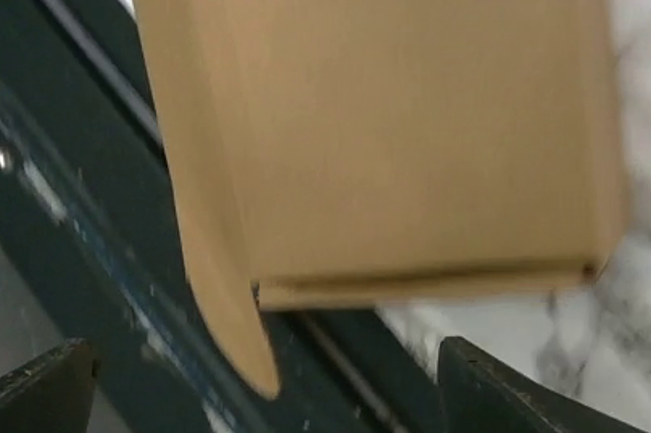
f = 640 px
[request] Left or right of the claw is the plain brown cardboard paper box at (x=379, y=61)? Answer in JSON.
[reply] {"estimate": "right"}
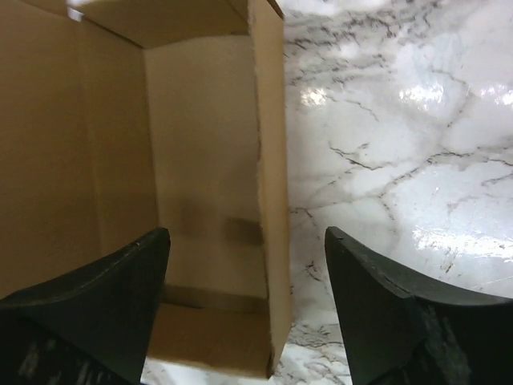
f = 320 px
[request] Left or right of the claw is the plain brown cardboard paper box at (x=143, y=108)? Answer in JSON.
[reply] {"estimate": "left"}
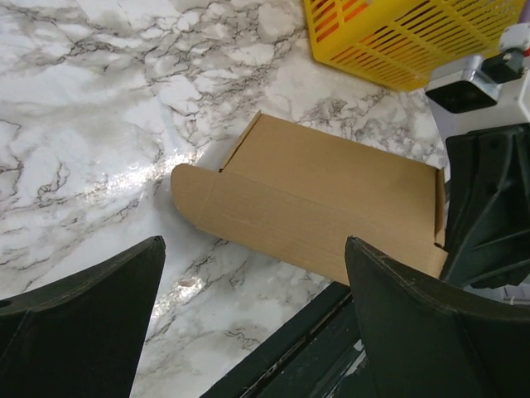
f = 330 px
[request] Left or right of the claw is the yellow basket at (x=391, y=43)? Answer in JSON.
[reply] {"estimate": "right"}
